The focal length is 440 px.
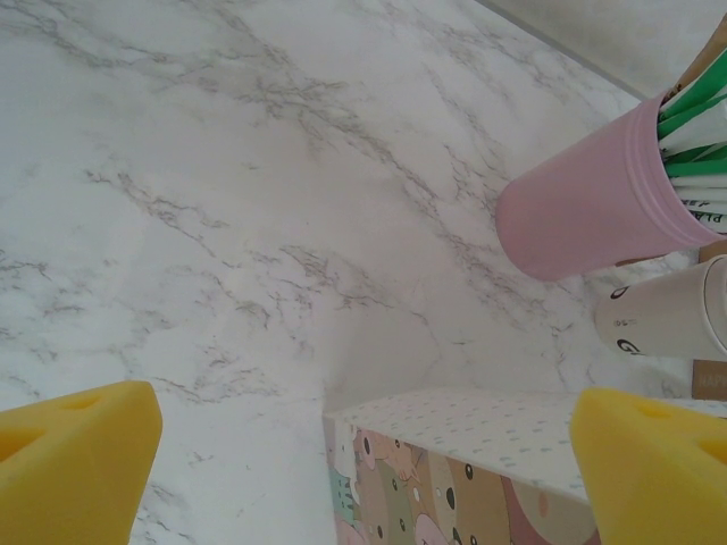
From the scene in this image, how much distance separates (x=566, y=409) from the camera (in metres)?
0.193

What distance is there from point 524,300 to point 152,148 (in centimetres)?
33.3

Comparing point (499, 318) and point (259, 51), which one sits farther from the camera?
point (499, 318)

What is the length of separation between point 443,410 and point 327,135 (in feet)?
0.788

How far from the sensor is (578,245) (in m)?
0.350

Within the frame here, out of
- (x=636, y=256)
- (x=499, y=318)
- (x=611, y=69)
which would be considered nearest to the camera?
(x=636, y=256)

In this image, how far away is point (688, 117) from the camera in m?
0.252

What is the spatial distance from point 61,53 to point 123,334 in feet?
0.660

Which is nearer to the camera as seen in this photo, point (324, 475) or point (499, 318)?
point (324, 475)

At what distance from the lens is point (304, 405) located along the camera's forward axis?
0.317m

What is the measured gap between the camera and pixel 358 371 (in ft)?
1.102

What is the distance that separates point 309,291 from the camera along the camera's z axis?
0.335m

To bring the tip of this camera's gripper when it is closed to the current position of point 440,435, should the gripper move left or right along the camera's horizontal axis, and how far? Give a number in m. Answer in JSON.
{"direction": "right", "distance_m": 0.032}

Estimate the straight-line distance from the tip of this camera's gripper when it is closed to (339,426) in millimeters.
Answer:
203

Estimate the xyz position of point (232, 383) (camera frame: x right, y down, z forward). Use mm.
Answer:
(-88, 76, 302)

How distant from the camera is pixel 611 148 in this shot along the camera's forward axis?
0.304 metres

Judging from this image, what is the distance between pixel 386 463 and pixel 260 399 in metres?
0.125

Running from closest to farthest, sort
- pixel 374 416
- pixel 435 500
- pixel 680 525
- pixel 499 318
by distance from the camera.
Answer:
1. pixel 680 525
2. pixel 435 500
3. pixel 374 416
4. pixel 499 318

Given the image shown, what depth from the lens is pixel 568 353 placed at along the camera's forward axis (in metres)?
0.412

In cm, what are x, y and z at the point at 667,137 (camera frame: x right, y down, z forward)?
(18.6, -8.1, 26.6)

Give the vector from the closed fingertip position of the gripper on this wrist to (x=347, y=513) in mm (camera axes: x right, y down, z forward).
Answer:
(-10, 126, 188)

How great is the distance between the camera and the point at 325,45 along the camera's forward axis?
0.385m

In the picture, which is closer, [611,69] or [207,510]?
[207,510]

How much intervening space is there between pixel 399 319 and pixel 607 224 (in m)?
0.169

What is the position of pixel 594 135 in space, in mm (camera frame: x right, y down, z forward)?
(175, -102, 330)

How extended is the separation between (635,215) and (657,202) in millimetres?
17

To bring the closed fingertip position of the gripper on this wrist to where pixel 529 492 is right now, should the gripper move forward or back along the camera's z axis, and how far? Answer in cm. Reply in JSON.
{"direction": "forward", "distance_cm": 2.3}
